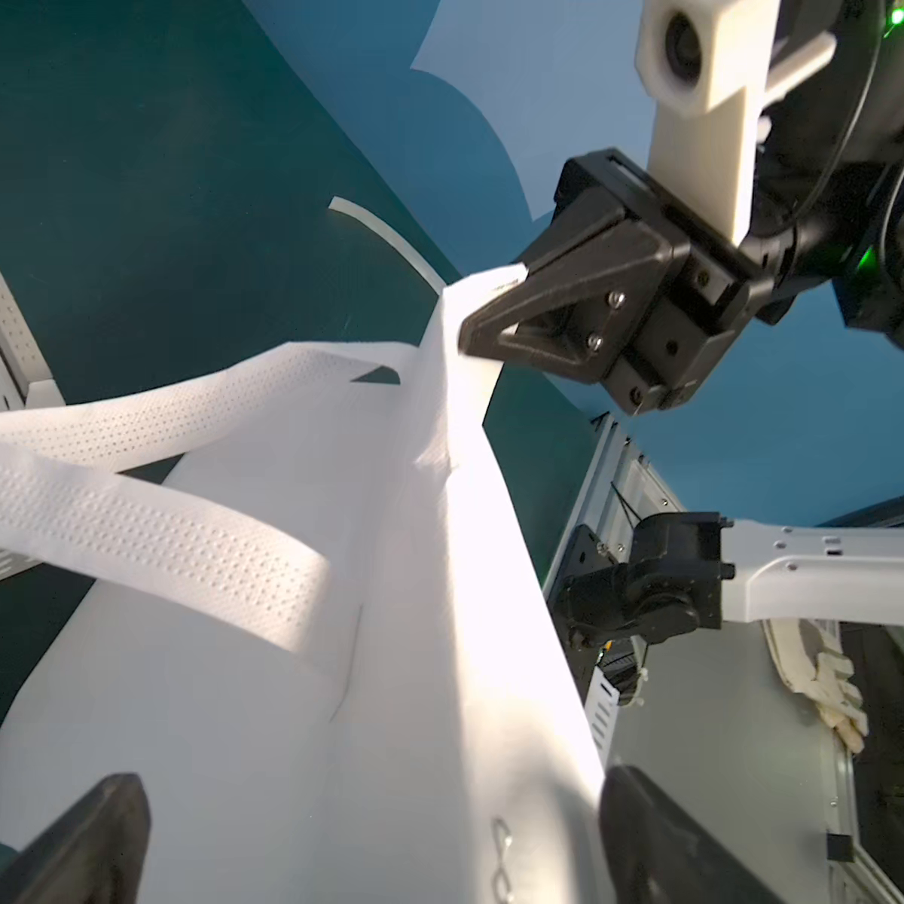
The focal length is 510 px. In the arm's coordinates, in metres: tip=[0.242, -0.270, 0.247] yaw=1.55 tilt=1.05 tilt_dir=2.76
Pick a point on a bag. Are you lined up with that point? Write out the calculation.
Bag: pixel (303, 657)
Spot straight below the gripper: (149, 765)
Offset right in the picture ≈ -0.004 m
Offset up in the picture ≈ 0.023 m
Picture right, in the arm's axes = (cos(yaw), sin(yaw)) = (cos(1.55), sin(1.55)) = (0.021, 1.000)
Picture up, in the arm's axes = (-sin(yaw), cos(yaw)) = (-1.000, 0.021)
Move = offset right × picture right + offset up × picture up = -0.004 × (0.021, 1.000) + 0.023 × (-1.000, 0.021) = (-0.023, -0.004) m
New position = tip + move = (0.242, -0.270) + (-0.023, -0.004) = (0.219, -0.274) m
Distance to move = √((-0.023)² + (-0.004)²) = 0.023 m
Lined up (within 0.02 m)? 0.023 ≥ 0.02, so no
